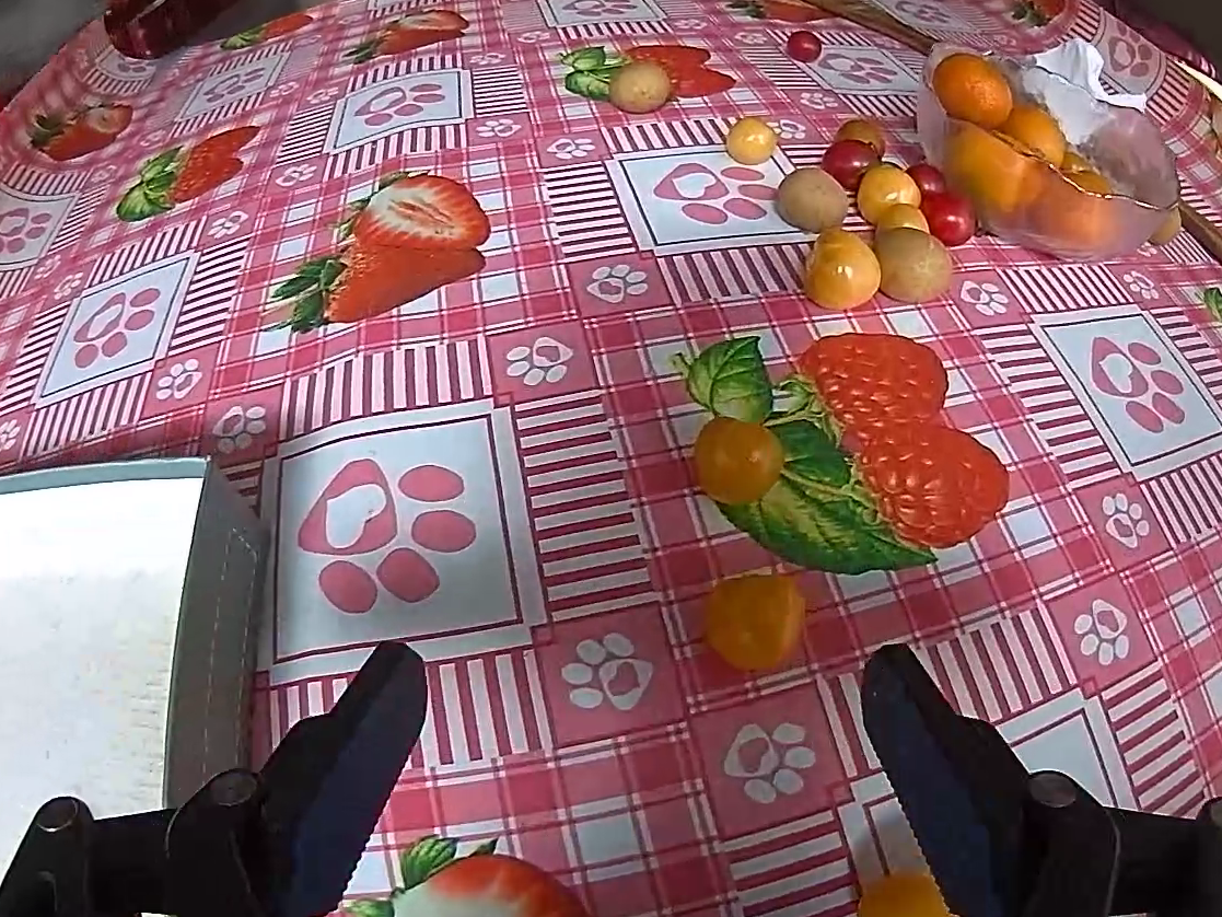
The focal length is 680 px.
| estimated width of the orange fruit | 2.1 cm |
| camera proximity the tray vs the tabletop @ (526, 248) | the tray |
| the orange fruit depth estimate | 13.5 cm |
